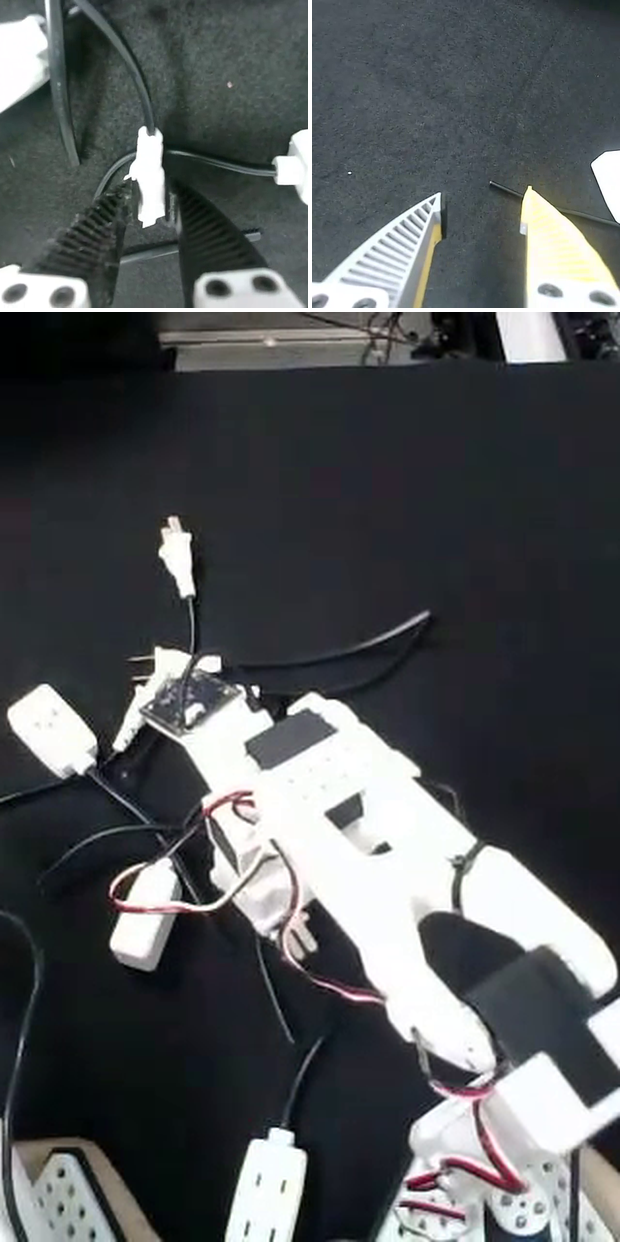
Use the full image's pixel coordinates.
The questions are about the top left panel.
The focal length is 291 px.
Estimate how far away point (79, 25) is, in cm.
10.0
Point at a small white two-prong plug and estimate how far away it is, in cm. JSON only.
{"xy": [151, 173], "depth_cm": 11.5}
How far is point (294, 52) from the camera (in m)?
0.101
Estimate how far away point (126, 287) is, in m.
0.182
